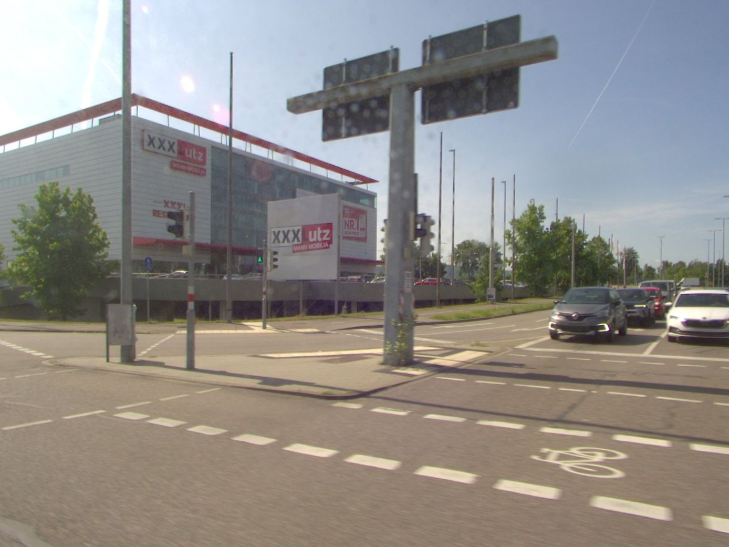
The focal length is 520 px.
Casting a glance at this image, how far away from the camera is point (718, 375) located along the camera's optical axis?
31.8 feet

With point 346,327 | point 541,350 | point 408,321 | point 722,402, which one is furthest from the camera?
point 346,327

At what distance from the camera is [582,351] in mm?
13256

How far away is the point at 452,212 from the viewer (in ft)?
168

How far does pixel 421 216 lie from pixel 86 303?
31.8 m

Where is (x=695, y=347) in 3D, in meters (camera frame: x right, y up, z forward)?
(8.90, -1.92, 14.14)

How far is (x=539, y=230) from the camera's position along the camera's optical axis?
189 ft

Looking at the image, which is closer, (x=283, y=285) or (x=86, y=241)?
(x=86, y=241)

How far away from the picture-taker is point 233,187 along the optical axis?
22653 mm

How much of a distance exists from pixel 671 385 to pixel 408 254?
16.8ft

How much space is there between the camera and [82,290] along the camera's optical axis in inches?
1254

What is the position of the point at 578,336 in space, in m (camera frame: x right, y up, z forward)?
(6.19, -1.76, 15.10)

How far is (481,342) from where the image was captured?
15574mm

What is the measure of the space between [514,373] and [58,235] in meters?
29.7

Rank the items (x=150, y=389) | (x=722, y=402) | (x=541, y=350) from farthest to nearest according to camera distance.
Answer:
(x=541, y=350)
(x=150, y=389)
(x=722, y=402)

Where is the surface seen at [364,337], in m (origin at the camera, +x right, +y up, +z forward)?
(0.01, -2.07, 17.27)

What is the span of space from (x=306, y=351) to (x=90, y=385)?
5.60 m

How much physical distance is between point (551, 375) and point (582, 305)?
649 centimetres

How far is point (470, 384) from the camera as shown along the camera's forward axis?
8.84m

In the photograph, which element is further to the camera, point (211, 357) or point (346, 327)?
point (346, 327)

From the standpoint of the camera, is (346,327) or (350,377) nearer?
(350,377)

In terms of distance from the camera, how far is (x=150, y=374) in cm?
962

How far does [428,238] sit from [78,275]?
25.7m
